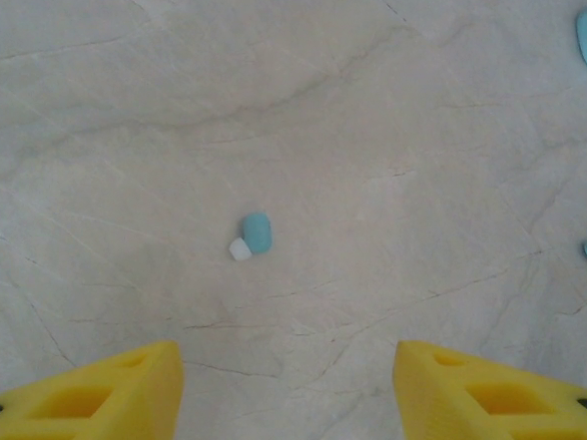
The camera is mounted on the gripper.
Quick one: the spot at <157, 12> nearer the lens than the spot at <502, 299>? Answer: yes
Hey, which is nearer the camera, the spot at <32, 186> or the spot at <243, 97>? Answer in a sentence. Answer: That's the spot at <32, 186>.
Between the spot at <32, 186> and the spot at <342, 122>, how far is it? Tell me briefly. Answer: Looks like 171 millimetres.
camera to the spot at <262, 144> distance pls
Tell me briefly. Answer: Approximately 222 millimetres.
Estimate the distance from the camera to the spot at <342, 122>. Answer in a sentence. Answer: The spot at <342, 122> sits about 242 millimetres away.
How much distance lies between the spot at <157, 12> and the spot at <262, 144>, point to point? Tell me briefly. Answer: Just about 92 millimetres.
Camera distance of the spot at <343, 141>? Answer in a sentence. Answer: The camera is 240 millimetres from the spot at <343, 141>.
